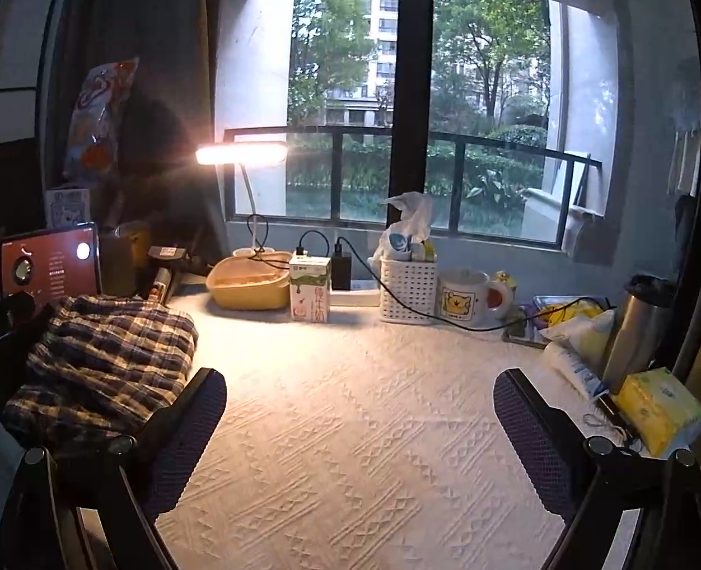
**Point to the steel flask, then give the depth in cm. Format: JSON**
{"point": [638, 330], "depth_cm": 33.4}

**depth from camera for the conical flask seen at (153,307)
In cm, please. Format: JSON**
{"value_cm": null}

